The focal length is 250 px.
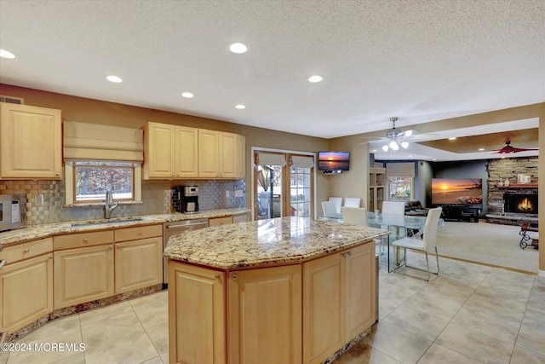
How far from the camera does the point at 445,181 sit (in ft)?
31.9

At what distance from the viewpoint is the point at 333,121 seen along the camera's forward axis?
4441 mm

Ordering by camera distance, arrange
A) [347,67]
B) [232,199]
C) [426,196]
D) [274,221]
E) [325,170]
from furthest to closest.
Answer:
[426,196] > [325,170] > [232,199] > [274,221] > [347,67]

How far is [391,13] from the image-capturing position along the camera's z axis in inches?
63.2

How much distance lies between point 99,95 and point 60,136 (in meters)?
0.66

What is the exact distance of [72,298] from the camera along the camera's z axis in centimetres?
262

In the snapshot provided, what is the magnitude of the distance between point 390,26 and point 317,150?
426cm

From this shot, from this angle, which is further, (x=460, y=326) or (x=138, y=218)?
(x=138, y=218)

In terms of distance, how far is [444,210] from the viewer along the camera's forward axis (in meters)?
9.32

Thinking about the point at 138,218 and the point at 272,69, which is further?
the point at 138,218

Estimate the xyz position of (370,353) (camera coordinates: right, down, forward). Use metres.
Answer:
(0.77, 1.34, 2.00)

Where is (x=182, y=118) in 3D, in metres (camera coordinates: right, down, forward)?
(-1.39, -0.98, 3.94)

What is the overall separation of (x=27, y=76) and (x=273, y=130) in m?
3.61

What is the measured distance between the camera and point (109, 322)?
2488 millimetres

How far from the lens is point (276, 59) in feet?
7.22

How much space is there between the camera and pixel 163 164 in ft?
11.3

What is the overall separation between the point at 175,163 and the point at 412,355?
3.31m

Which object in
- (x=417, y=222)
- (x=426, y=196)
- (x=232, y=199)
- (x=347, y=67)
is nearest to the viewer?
(x=347, y=67)

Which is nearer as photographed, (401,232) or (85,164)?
(85,164)

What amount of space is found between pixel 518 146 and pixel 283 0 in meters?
8.04

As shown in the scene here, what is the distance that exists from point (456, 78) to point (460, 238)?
5.06 m

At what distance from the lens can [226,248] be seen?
170cm

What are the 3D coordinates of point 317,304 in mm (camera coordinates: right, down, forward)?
(301, 826, 1716)
